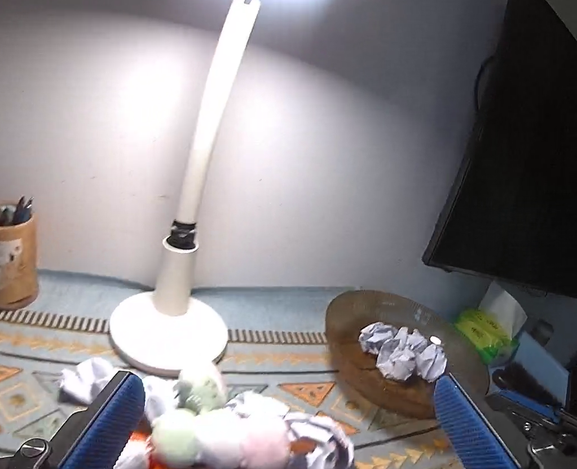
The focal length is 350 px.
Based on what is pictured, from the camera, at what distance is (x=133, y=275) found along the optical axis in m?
0.497

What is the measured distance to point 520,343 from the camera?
24.49 inches

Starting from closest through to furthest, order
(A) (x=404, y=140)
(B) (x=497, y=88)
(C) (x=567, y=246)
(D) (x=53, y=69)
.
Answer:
(D) (x=53, y=69), (B) (x=497, y=88), (A) (x=404, y=140), (C) (x=567, y=246)

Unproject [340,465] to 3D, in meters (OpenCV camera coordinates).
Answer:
(0.046, 0.195, 0.247)

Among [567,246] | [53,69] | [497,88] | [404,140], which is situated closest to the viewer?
[53,69]

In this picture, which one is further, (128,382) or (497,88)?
(497,88)

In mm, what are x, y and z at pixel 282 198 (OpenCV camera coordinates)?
(-9, -55, 528)

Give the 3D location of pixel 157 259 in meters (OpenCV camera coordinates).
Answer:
(-0.199, 0.035, 0.500)

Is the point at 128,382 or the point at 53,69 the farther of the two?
the point at 53,69

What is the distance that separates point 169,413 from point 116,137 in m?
0.350

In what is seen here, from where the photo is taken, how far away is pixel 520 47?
0.414 metres

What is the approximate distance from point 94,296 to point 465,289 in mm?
788

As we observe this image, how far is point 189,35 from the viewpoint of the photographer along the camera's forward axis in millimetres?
388

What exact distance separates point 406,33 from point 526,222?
16.35 inches

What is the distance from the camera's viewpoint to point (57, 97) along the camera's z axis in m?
0.360

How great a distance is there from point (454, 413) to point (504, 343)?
67.5 centimetres

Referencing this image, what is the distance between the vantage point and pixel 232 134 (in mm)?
464

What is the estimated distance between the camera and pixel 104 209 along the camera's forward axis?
17.48 inches

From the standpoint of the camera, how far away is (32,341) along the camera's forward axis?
32.9 cm

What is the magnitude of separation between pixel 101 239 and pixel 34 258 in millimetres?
107

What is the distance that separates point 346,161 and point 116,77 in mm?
361

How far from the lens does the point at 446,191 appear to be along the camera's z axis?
623 millimetres

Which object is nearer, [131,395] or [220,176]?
[131,395]
